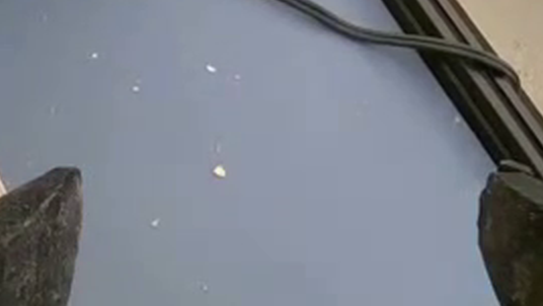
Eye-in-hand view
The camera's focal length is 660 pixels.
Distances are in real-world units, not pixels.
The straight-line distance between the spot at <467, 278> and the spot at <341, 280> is 2 inches.
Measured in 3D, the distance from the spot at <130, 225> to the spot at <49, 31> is 3 inches.
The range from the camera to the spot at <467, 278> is 11 inches.
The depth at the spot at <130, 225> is 9 inches.
